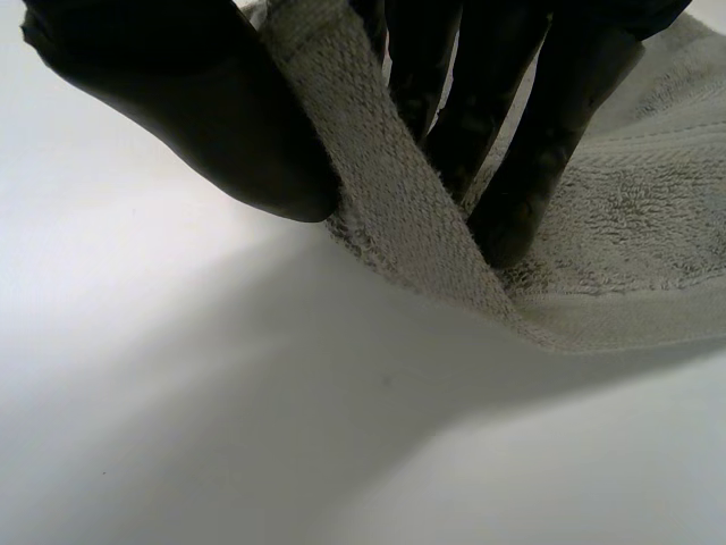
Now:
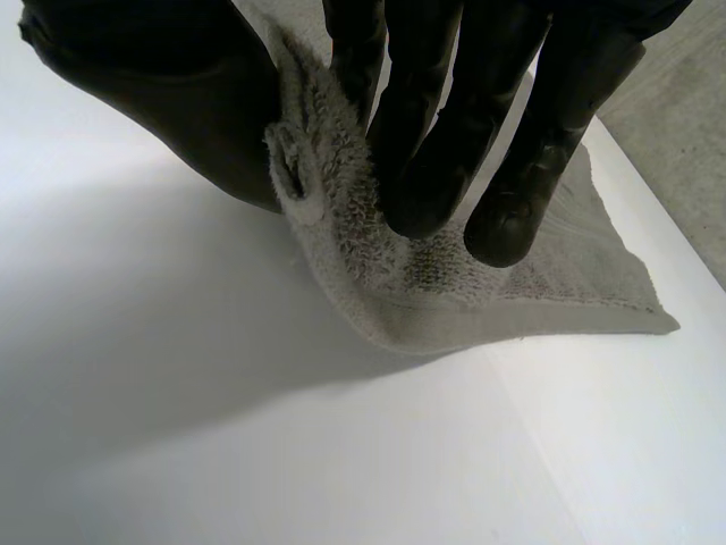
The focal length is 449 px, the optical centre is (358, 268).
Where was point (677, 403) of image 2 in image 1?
out of view
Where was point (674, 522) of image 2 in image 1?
out of view
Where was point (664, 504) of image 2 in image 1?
out of view
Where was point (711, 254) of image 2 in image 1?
out of view
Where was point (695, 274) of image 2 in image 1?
out of view
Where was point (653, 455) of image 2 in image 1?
out of view
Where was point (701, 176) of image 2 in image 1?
out of view
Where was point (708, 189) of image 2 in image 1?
out of view
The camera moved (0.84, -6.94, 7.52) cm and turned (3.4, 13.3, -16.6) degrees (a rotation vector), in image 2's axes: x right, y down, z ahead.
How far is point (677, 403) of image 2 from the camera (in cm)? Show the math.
In image 1: out of view, so can't triangulate
Depth by eye: about 30.0 cm
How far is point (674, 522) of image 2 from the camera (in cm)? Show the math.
In image 1: out of view, so can't triangulate
Depth by eye: about 22.4 cm
